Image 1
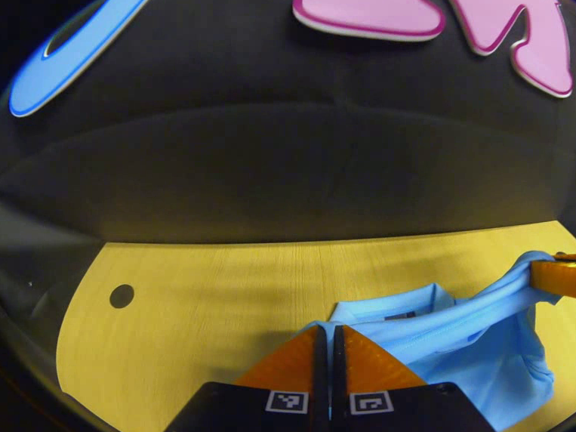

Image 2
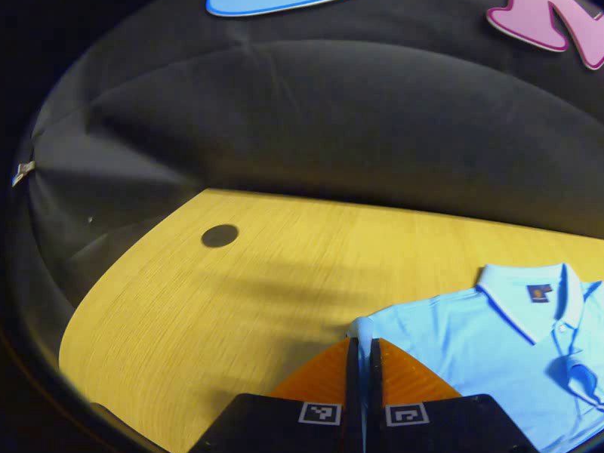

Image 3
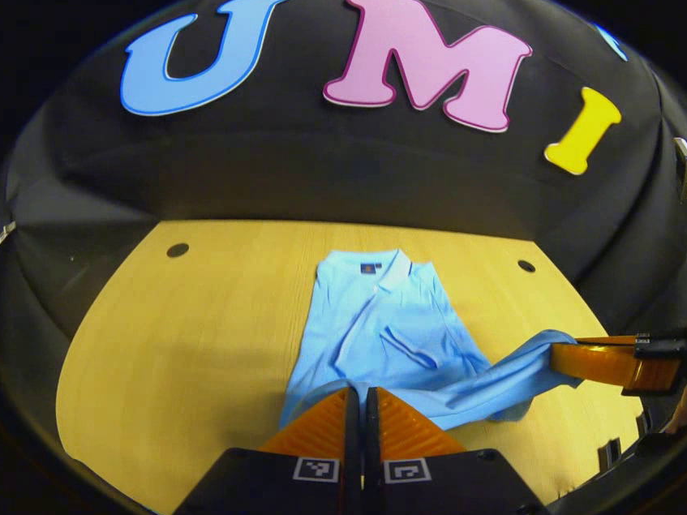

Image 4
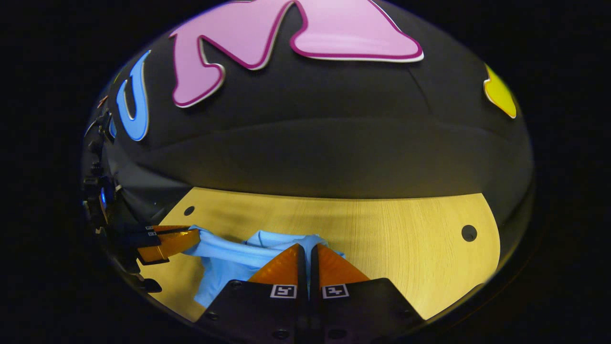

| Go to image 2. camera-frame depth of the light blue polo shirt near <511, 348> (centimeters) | 13 |
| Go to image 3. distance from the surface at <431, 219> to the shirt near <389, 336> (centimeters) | 36 |
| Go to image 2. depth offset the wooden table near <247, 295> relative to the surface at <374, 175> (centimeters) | -5 |
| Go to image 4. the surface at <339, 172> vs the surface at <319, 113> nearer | surface at <319, 113> |
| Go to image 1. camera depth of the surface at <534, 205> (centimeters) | 26 |
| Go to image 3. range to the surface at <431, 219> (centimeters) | 58 |
